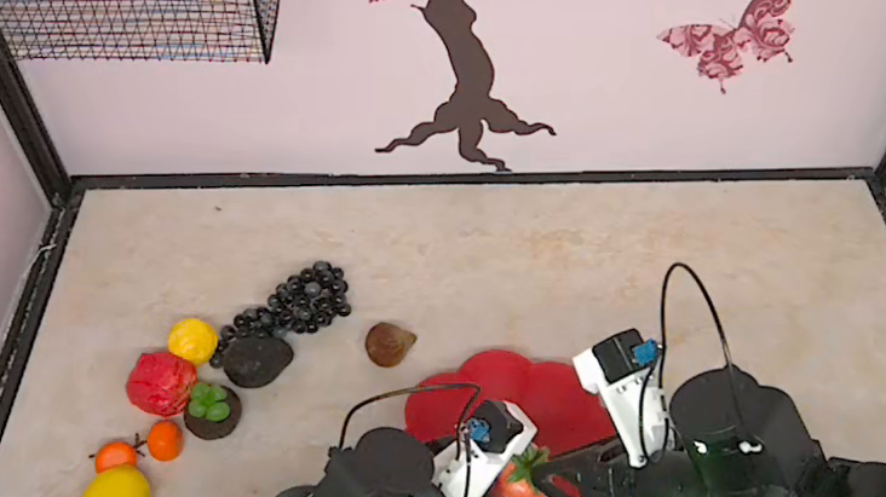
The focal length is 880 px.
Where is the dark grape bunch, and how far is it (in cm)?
(316, 298), 105.8 cm
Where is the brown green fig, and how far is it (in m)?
(385, 344), 1.016 m
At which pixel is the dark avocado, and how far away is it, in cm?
(253, 362), 98.5 cm
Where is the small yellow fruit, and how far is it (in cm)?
(194, 339), 101.1 cm
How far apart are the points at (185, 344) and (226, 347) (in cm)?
4.7
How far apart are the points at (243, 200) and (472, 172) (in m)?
0.328
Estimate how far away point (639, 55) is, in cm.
114.2
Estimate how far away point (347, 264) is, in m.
1.139
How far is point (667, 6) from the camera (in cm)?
108.7
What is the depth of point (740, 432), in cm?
50.9
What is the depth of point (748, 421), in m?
0.501
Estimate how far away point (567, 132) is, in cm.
123.7
